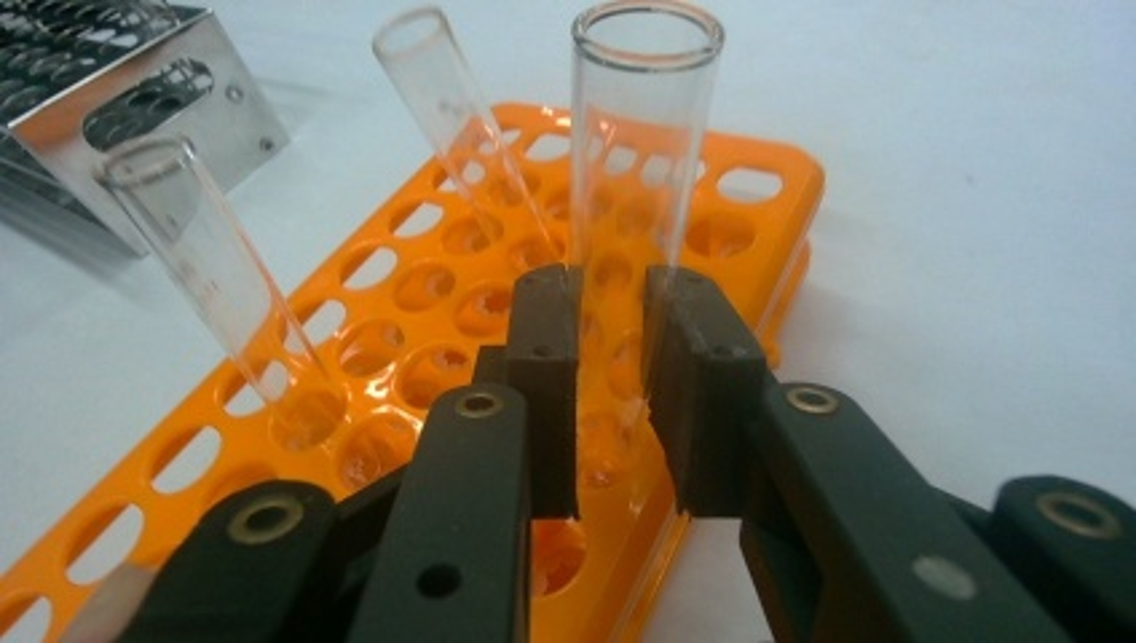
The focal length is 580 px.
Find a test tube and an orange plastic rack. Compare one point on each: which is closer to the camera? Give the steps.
Test tube: at (156, 178), depth ≈ 9.1 cm
Orange plastic rack: at (400, 304), depth ≈ 16.0 cm
Depths: 9.1 < 16.0
Closer to the camera: test tube
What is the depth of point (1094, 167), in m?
0.204
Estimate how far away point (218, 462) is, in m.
0.136
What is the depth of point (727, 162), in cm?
17.1
